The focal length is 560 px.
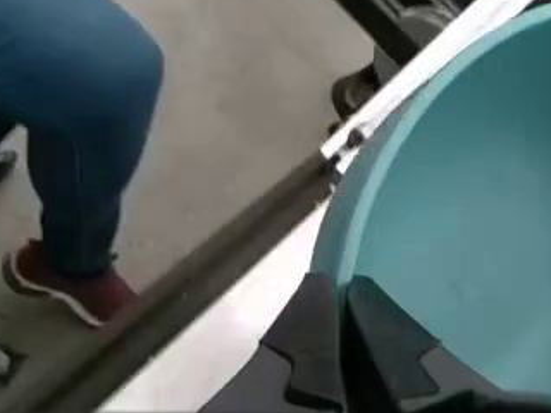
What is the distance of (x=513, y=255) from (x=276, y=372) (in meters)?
0.112

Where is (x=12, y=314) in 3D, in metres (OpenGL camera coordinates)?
(-0.440, -0.180, -0.916)

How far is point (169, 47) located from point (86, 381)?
123.8 centimetres

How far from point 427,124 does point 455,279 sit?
0.045 meters

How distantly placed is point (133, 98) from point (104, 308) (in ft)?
1.553

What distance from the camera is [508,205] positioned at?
0.501 feet

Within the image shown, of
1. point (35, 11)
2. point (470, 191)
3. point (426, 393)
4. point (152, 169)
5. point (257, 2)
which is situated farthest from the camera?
point (257, 2)

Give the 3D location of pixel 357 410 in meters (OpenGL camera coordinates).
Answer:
(0.012, -0.029, -0.079)

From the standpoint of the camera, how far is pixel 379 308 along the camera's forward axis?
0.087 m

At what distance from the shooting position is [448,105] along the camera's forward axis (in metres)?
0.132

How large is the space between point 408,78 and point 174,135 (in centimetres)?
96.6

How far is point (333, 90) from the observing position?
4.936ft

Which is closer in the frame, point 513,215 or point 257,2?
point 513,215

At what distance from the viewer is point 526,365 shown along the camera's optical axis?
0.156 m

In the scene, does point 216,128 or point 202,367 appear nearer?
point 202,367

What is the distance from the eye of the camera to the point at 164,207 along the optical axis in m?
1.115

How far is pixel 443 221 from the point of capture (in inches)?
5.73

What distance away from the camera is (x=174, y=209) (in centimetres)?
112.3

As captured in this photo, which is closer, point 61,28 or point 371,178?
point 371,178

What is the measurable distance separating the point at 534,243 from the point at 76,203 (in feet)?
1.857

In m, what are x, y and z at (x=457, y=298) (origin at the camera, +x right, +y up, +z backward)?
(0.049, -0.025, -0.151)

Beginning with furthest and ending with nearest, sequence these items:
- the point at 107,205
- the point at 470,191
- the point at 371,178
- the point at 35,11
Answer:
1. the point at 107,205
2. the point at 35,11
3. the point at 470,191
4. the point at 371,178

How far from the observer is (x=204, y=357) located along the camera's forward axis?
211 millimetres
